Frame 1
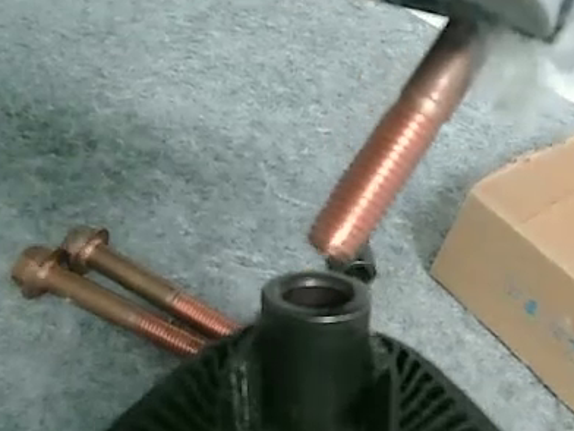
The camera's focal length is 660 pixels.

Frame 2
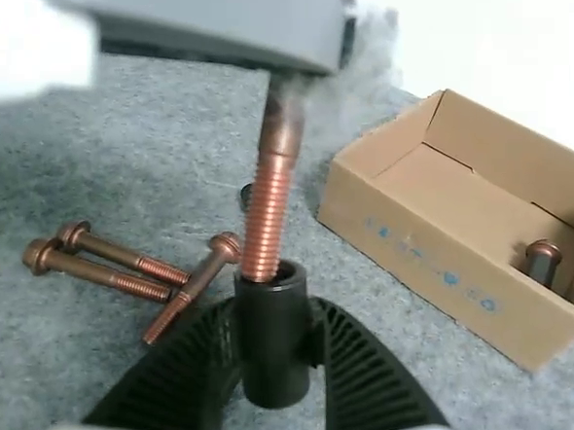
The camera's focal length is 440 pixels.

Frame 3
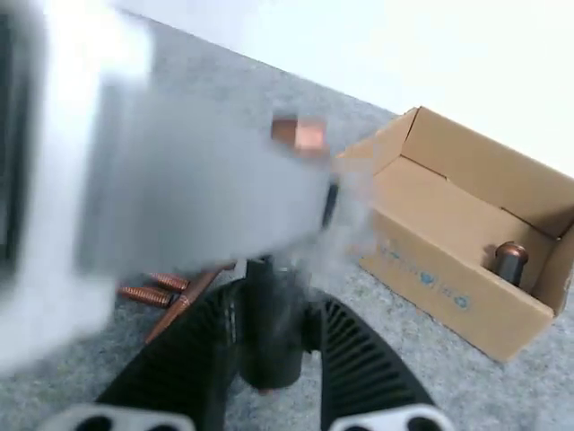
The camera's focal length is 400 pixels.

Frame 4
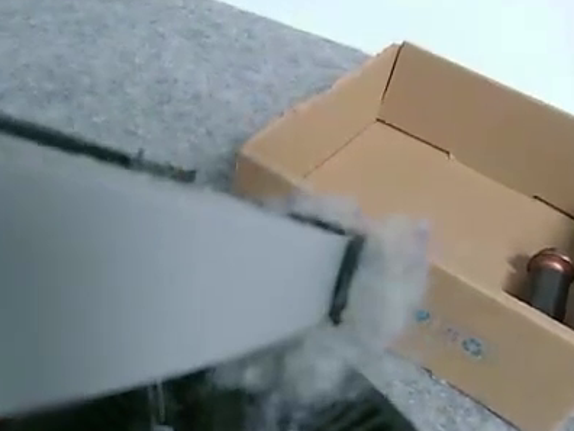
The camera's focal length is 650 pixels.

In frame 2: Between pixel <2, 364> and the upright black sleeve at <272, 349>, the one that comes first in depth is the upright black sleeve at <272, 349>.
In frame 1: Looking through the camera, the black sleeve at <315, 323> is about 11 centimeters away.
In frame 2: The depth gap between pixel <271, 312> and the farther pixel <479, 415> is 10 centimeters.
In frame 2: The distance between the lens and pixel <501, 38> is 38 centimeters.
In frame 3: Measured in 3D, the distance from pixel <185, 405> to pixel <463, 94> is 41 centimeters.
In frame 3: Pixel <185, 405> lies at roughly 8 centimeters from the camera.
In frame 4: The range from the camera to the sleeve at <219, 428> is 11 centimeters.
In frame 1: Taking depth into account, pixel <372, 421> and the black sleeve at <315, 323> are 2 centimeters apart.
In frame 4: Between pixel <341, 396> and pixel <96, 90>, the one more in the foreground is pixel <341, 396>.
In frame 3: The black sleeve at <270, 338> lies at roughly 11 centimeters from the camera.
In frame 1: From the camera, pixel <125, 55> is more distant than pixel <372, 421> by 25 centimeters.
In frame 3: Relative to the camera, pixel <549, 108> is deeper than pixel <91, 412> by 31 centimeters.
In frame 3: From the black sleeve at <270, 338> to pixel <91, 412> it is 5 centimeters.
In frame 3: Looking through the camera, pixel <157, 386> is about 8 centimeters away.
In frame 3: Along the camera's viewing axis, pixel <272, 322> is 11 centimeters out.
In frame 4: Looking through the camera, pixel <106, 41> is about 40 centimeters away.
